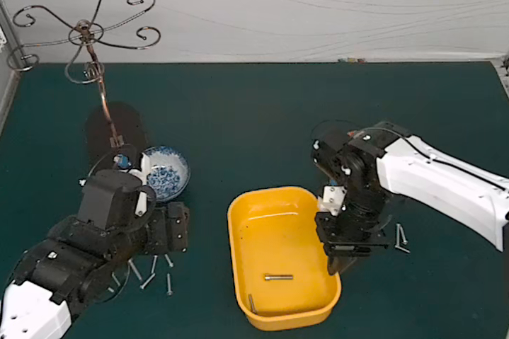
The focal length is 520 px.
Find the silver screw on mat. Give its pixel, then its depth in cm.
(153, 271), 90.9 cm
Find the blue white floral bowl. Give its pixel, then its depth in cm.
(168, 171), 102.8 cm
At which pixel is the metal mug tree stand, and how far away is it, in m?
(88, 64), 0.928 m
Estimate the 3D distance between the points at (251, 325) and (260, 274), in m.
0.09
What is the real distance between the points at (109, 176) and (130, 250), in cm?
10.5
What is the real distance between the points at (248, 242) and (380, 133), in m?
0.38
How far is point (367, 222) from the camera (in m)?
0.74
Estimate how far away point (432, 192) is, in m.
0.58
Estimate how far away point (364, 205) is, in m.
0.73
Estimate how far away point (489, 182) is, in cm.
54.7
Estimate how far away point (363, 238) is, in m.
0.76
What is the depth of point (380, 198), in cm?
71.8
